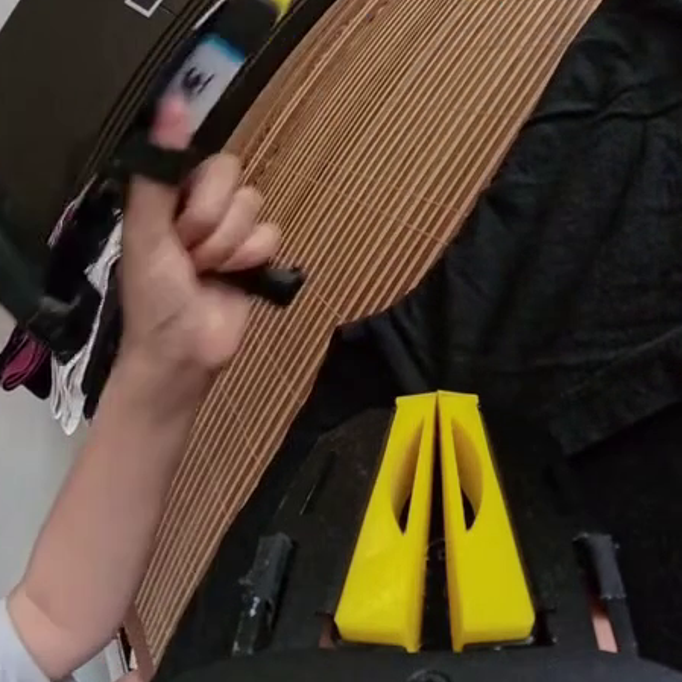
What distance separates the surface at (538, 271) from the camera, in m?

0.247m.

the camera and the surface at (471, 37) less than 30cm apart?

No.

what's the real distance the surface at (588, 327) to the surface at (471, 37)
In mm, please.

411mm.

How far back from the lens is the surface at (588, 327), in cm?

20.9cm.

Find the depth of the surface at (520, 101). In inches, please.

12.8in.

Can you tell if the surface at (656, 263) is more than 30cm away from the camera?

No.

